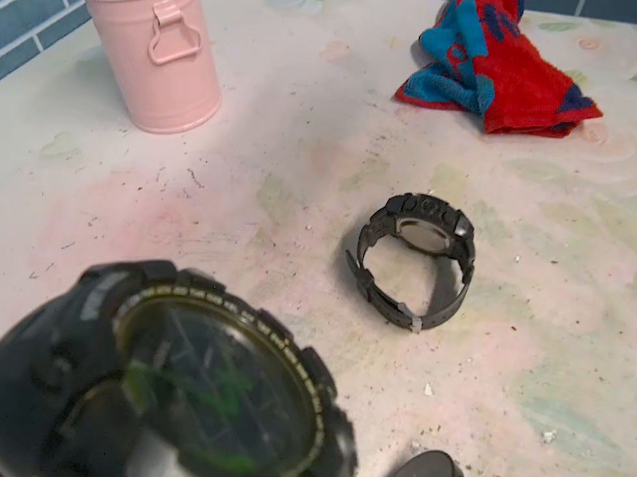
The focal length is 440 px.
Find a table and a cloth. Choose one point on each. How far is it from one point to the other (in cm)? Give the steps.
Table: at (577, 348), depth ~ 25.5 cm
Cloth: at (509, 77), depth ~ 37.4 cm
Difference in the image plane ~ 18.5 cm
Depth difference = 37.4 - 25.5 = 11.9 cm
Straight-line distance = sqrt(difference in the image plane**2 + depth difference**2) = sqrt(18.5**2 + 11.9**2) = 22.0 cm
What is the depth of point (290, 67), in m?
0.46
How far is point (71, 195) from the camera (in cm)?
35.7
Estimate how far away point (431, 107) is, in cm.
40.7
